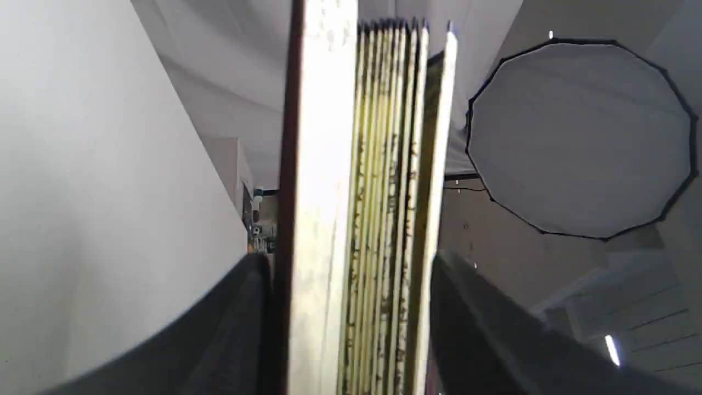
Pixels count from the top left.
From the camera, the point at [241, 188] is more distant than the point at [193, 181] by 1.135 m.
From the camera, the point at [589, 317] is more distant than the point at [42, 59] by 3.858 m.
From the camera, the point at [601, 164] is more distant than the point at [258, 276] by 1.726 m.
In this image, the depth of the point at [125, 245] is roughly 0.323 m.
